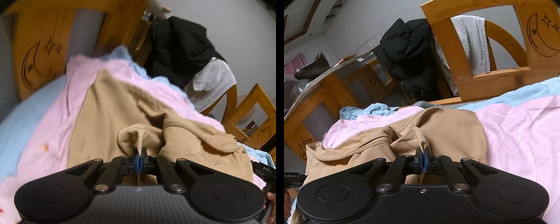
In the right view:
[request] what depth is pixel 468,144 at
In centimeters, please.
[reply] 14.6 centimeters
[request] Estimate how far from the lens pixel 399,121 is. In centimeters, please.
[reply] 25.4 centimeters
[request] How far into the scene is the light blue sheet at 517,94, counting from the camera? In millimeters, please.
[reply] 188 millimeters
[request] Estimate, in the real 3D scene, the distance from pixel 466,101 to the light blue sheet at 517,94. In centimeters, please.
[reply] 13.9 centimeters
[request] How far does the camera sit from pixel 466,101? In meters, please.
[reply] 0.311 meters
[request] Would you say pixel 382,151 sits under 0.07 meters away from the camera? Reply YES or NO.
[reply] NO
